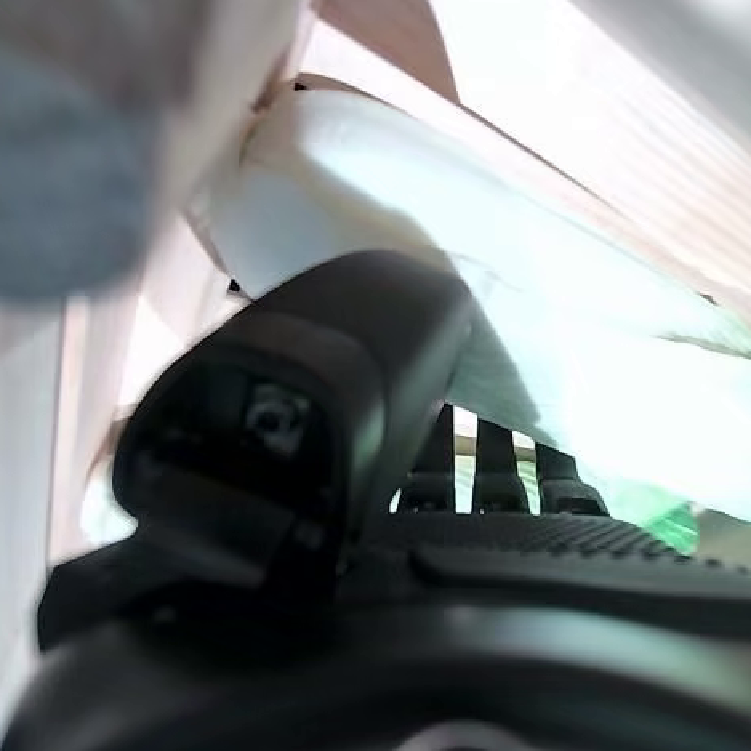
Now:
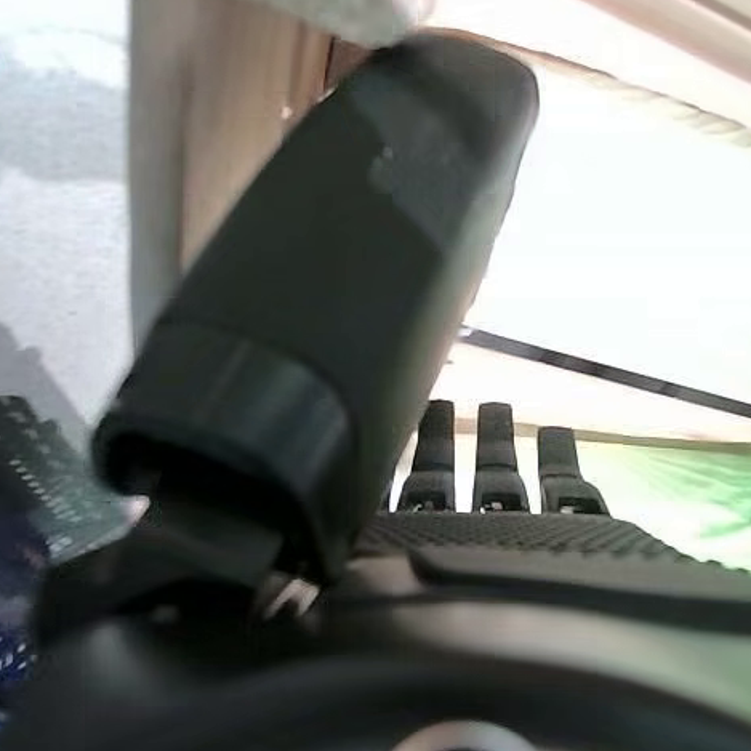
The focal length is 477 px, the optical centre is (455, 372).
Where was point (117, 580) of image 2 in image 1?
on the gripper
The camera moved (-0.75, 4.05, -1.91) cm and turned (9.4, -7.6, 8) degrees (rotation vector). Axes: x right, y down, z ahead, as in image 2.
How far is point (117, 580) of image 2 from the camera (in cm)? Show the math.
In image 1: it moves with the camera, so can't triangulate
Depth by eye ≈ 4.4 cm
